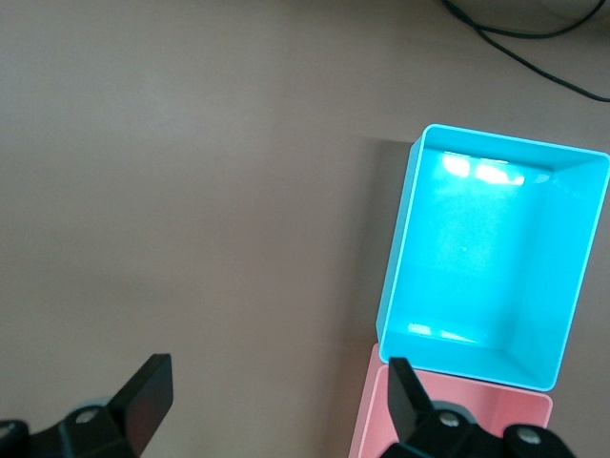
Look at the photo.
Relative to the camera, the pink bin at (484, 403) sits at a depth of 60 centimetres.
Measured from the camera, the blue bin at (491, 252) is 58 centimetres away.
In this image, the depth of the spot at (160, 155) is roughly 58 centimetres.
